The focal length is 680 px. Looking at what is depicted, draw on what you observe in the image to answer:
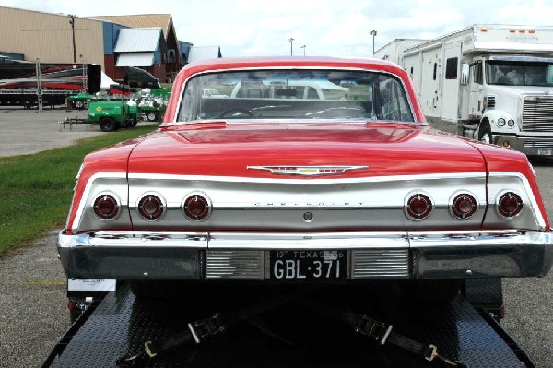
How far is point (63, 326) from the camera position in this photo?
182 inches

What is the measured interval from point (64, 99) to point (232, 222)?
4873 cm

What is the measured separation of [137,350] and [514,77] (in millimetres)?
14859

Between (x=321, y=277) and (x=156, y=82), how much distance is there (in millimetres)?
51939

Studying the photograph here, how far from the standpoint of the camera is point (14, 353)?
411cm

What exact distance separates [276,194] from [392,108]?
207 cm

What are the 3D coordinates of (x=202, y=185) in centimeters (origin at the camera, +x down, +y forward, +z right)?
(1, 279, -30)

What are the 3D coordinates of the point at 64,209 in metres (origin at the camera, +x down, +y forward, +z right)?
(0.35, 9.07, -2.84)

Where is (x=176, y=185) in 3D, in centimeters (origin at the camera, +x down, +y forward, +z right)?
(1, 279, -41)

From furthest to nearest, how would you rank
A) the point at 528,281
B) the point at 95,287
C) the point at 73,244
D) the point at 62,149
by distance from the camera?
the point at 62,149
the point at 528,281
the point at 95,287
the point at 73,244

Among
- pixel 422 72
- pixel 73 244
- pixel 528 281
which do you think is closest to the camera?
pixel 73 244

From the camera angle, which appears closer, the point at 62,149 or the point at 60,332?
the point at 60,332

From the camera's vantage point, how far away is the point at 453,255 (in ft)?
9.00

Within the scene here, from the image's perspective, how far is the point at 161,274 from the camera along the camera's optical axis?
2738mm

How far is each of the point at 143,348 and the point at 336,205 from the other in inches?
44.8

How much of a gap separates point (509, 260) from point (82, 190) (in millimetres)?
1781

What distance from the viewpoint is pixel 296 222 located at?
2.78 m

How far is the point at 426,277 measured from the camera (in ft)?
8.95

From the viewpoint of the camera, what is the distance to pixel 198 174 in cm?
278

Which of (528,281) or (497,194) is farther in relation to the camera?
(528,281)

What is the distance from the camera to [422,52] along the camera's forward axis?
2238 centimetres

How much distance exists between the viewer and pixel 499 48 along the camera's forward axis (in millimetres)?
16234

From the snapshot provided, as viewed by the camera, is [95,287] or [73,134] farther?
[73,134]
